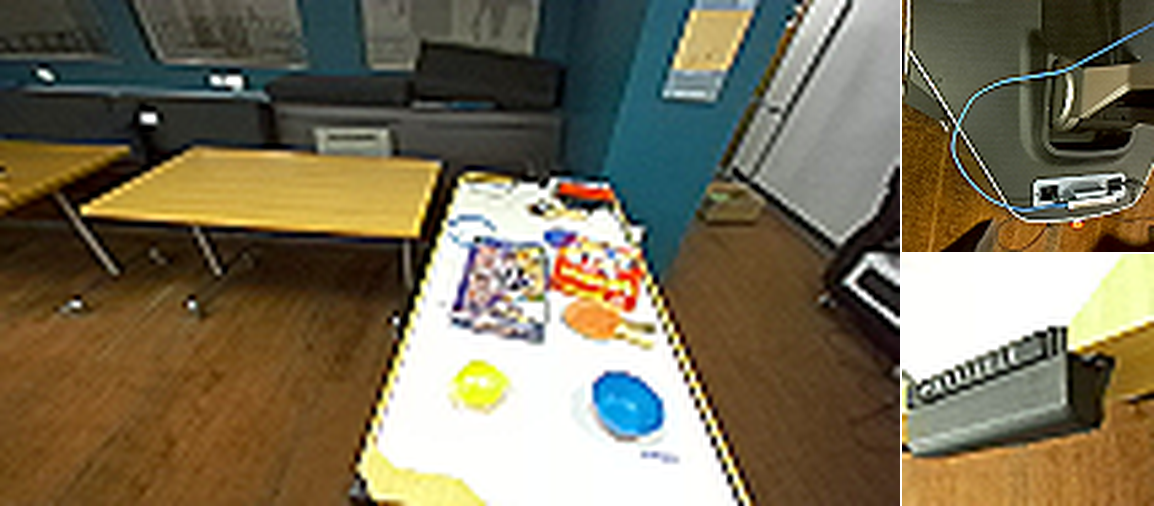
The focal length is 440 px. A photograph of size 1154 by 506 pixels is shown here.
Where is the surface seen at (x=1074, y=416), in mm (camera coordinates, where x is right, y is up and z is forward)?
(34, -26, 318)

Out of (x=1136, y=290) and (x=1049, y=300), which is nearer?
(x=1136, y=290)

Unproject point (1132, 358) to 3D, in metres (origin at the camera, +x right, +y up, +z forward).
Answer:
(0.079, 0.017, 0.327)

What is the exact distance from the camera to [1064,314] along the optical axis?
334mm

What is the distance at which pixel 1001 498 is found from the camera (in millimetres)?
1663

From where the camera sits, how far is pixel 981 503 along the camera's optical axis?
1761 millimetres

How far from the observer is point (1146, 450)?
3.812ft

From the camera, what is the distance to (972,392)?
1.315ft

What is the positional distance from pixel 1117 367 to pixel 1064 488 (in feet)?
3.638

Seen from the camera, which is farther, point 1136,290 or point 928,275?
point 928,275

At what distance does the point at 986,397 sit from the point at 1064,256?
13.2cm

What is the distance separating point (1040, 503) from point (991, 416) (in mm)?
1175

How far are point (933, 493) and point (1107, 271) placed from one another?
6.339 ft

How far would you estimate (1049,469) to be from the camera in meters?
1.478

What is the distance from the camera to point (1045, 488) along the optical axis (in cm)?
147.6

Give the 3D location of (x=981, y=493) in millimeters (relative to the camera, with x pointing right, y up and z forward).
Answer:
(-168, -442, 1775)

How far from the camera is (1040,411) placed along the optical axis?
0.332 metres

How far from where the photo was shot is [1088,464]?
133.3 centimetres

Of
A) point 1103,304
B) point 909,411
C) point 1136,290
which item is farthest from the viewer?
point 909,411

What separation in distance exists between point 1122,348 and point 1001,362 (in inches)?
4.04

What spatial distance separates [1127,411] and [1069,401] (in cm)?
97.1

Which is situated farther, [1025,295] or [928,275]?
[928,275]

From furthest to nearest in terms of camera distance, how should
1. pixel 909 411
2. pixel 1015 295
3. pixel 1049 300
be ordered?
pixel 909 411 → pixel 1015 295 → pixel 1049 300
